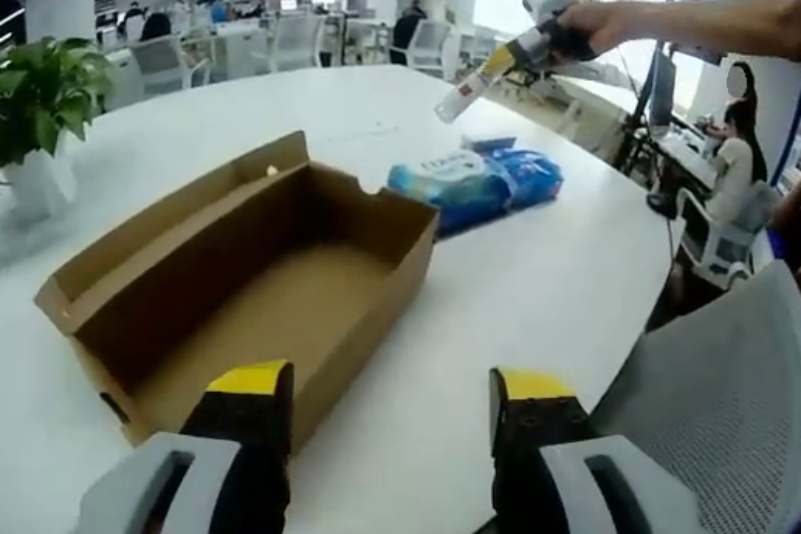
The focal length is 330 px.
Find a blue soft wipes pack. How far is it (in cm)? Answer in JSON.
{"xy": [473, 188], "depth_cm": 39.9}
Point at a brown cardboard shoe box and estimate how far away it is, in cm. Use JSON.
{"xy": [270, 259], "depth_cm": 33.8}
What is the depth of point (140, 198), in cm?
40.4
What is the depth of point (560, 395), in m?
0.080
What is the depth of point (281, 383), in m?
0.098
